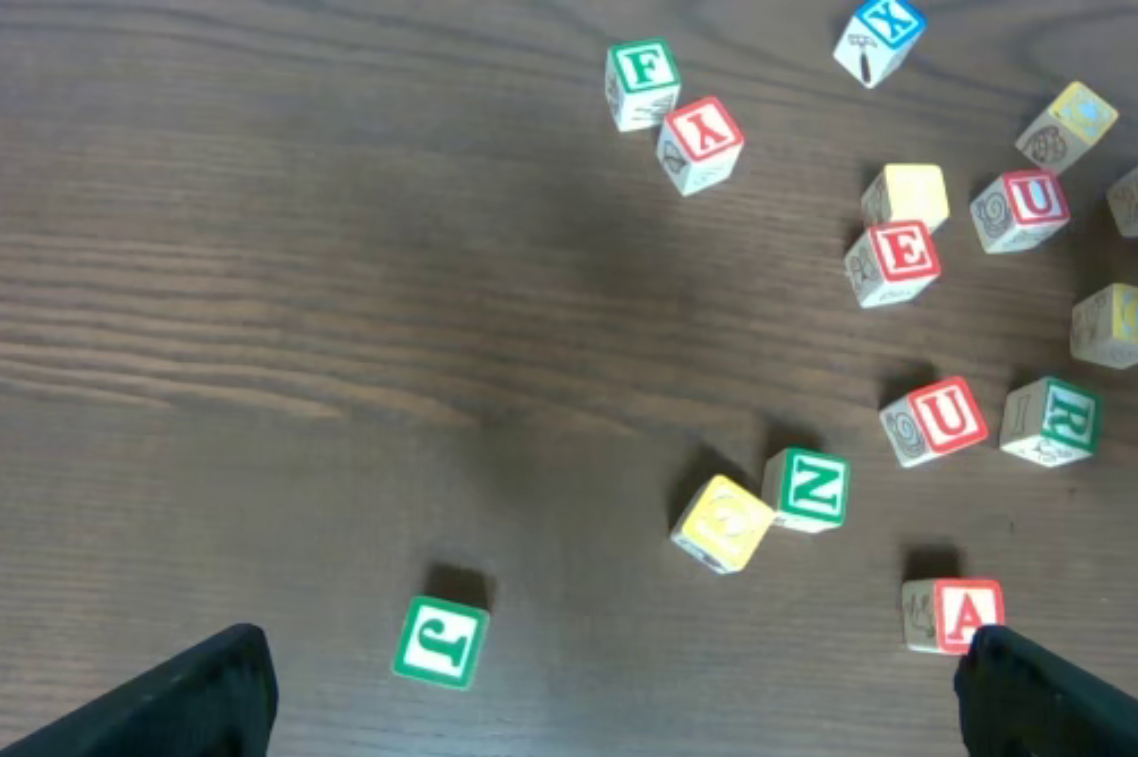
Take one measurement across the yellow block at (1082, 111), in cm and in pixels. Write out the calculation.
Real span ≈ 2.9 cm
Edge pixels: (1062, 95), (1106, 130)
Span in the image = √((1106 - 1062)² + (130 - 95)²) = 56 px
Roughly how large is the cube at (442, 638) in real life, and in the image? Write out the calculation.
Real span ≈ 3.0 cm
Edge pixels: (431, 683), (451, 604)
Span in the image = √((451 - 431)² + (683 - 604)²) = 81 px
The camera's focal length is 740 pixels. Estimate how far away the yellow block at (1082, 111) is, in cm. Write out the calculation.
Distance = focal length × real span / span in the image = 740 × 2.9 / 56 = 38.3 cm
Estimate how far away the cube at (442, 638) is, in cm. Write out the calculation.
Distance = focal length × real span / span in the image = 740 × 3.0 / 81 = 27.4 cm
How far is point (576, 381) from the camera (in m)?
0.350
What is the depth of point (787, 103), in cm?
40.5
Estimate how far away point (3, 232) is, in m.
0.344
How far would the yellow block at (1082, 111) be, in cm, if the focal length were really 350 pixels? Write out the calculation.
Distance = focal length × real span / span in the image = 350 × 2.9 / 56 = 18.1 cm
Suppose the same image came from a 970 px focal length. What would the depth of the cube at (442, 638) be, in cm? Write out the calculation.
Distance = focal length × real span / span in the image = 970 × 3.0 / 81 = 35.9 cm
